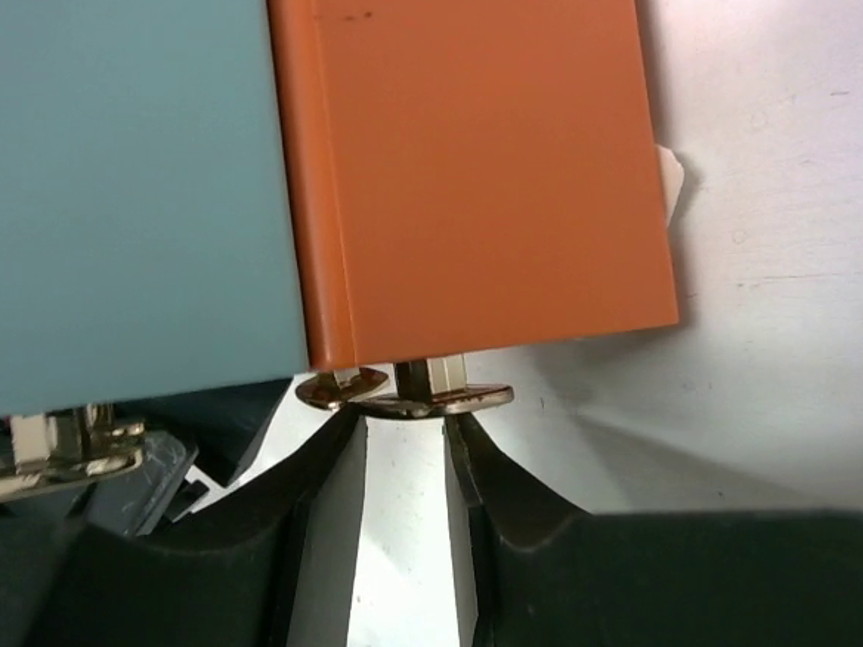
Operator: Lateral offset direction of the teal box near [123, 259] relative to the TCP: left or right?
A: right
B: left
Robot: B
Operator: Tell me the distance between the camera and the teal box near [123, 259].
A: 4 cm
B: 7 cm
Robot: B
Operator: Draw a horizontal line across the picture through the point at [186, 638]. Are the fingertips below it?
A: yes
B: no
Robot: B
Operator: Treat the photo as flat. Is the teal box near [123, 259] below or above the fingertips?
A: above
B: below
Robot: A
